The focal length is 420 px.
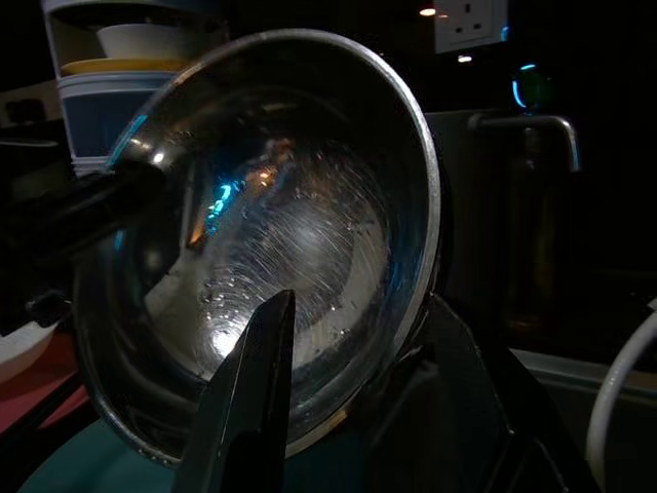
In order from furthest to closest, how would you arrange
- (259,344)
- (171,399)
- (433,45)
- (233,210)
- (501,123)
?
1. (433,45)
2. (501,123)
3. (233,210)
4. (171,399)
5. (259,344)

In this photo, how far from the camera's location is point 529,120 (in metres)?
0.330

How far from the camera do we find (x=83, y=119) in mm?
547

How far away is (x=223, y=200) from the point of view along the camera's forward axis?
216 millimetres

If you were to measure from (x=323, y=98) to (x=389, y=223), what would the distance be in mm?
61

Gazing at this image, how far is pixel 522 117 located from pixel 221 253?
10.47 inches

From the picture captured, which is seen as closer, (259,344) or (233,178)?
(259,344)

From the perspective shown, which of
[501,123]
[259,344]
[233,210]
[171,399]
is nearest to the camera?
[259,344]

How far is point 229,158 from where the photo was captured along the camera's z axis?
21.3 cm

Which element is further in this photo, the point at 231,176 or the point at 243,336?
the point at 231,176

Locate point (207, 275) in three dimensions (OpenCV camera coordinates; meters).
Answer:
(-0.061, 0.017, 0.209)

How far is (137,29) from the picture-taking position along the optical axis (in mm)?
516

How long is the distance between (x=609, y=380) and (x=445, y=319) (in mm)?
285

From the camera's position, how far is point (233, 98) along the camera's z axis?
0.197 metres

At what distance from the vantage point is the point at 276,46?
16.7 cm

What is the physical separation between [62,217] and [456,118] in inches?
12.63

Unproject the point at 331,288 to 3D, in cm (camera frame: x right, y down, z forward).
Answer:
(0.1, 2.0, 17.7)

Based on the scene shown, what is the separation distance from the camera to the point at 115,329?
19.4 centimetres

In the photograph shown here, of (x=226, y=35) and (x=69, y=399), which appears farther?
(x=226, y=35)

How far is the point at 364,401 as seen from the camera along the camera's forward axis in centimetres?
11.5

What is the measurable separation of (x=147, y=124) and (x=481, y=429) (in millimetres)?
201

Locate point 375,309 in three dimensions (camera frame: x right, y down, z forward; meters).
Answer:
(0.017, 0.025, 0.155)
